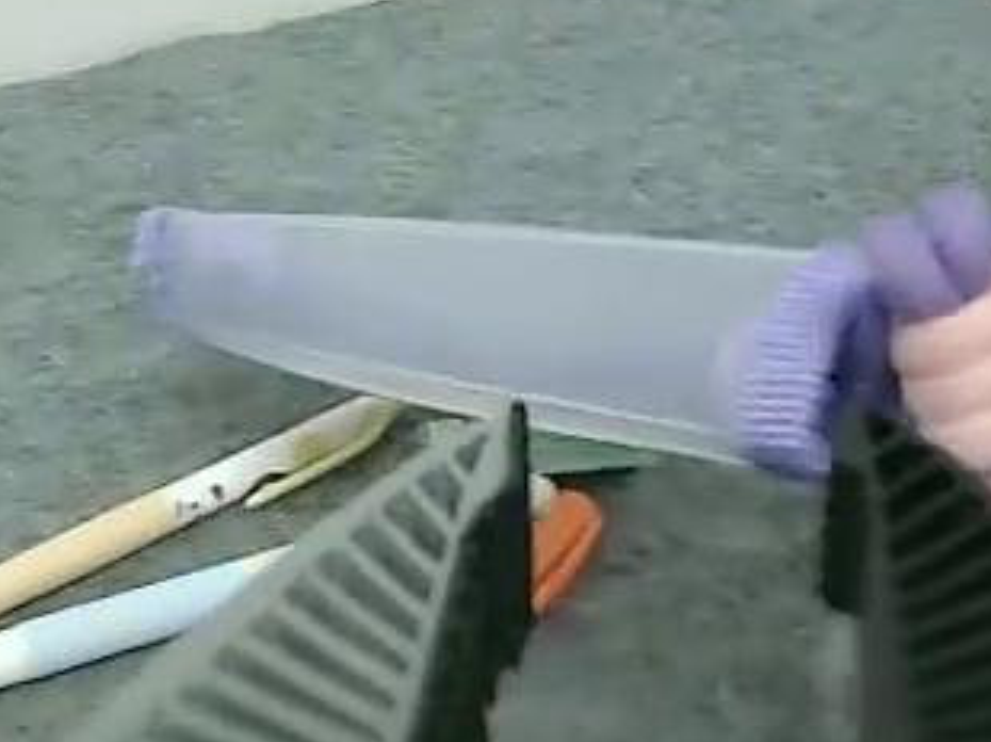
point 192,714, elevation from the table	186 millimeters
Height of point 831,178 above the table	0 millimeters
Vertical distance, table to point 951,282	185 millimeters
